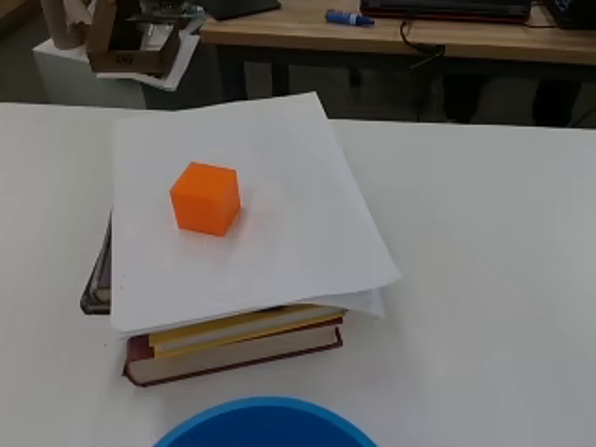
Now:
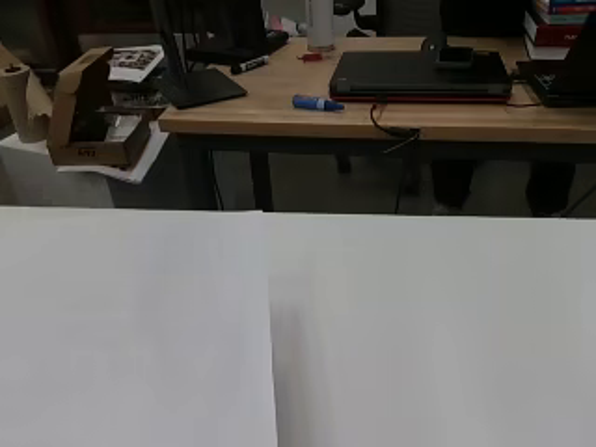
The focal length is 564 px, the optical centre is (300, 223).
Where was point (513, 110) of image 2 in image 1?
[530, 31]
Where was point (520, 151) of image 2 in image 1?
[534, 70]
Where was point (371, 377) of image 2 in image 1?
[418, 242]
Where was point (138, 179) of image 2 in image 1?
[172, 87]
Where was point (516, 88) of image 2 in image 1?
[534, 10]
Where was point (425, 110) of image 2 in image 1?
[450, 28]
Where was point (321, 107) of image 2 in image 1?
[353, 22]
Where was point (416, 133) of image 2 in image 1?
[441, 49]
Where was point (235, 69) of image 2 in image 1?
out of view
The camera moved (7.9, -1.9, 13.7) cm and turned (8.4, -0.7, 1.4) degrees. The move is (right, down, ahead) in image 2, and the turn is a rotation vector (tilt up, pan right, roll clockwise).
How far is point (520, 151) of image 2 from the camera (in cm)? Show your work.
Match in image 1: (534, 70)
Lens distortion: small
Corrected for the turn = (534, 70) rotated by (-8.4, 0.7, -1.4) degrees = (532, 150)
Disparity in x = 532 - 520 = 12 px
Pixels from centre = 532 - 300 = 232 px
Depth = (focal length * move right - pixels from centre * move ahead) / disparity = (564 * 7.9 - 232 * 13.7) / 12 = (4455.6 - 3178.4) / 12 = 1277.2 / 12 = 106.4 cm
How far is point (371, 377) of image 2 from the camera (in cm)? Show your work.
Match in image 1: (418, 242)
Lens distortion: small
Corrected for the turn = (418, 242) rotated by (-8.4, 0.7, -1.4) degrees = (429, 323)
Disparity in x = 429 - 371 = 58 px
Pixels from centre = 429 - 300 = 129 px
Depth = (focal length * move right - pixels from centre * move ahead) / disparity = (564 * 7.9 - 129 * 13.7) / 58 = (4455.6 - 1767.3) / 58 = 2688.3 / 58 = 46.4 cm
